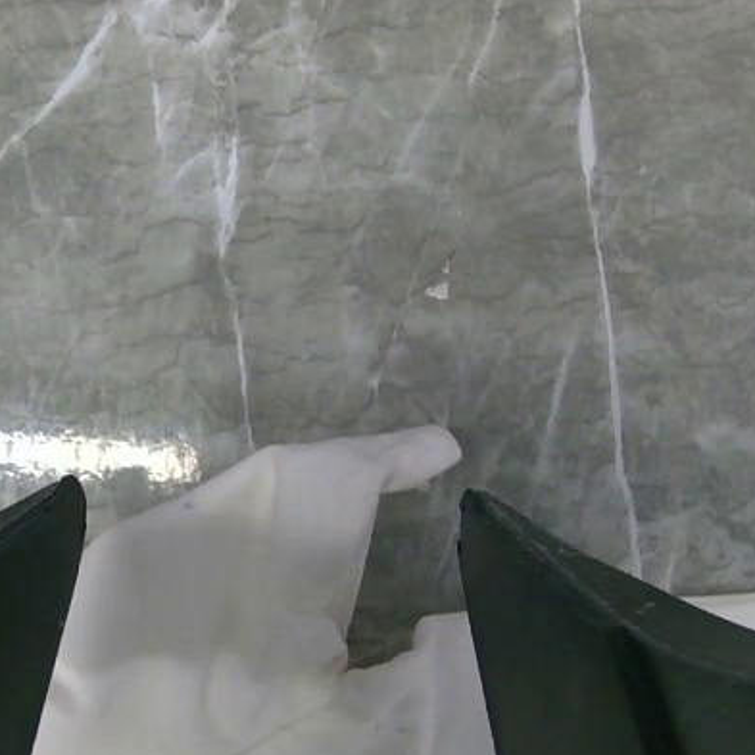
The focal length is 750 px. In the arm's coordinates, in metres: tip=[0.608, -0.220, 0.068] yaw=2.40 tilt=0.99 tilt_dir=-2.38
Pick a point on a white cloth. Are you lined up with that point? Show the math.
White cloth: pixel (210, 742)
Going straight down, the gripper lands at: (261, 503)
Gap right in the picture ~ -0.011 m
Gap up in the picture ~ -0.058 m
Picture right, in the arm's axes = (cos(yaw), sin(yaw)) = (cos(2.40), sin(2.40)) = (-0.737, 0.675)
Picture up, in the arm's axes = (-sin(yaw), cos(yaw)) = (-0.675, -0.737)
Move = gap right * picture right + gap up * picture up = -0.011 * (-0.737, 0.675) + (-0.058) * (-0.675, -0.737) = (0.047, 0.035) m
New position = tip + move = (0.608, -0.220) + (0.047, 0.035) = (0.655, -0.185) m
Distance to move = sqrt(0.047**2 + 0.035**2) = 0.059 m
Lined up (within 0.02 m)? 0.059 >= 0.02, so no
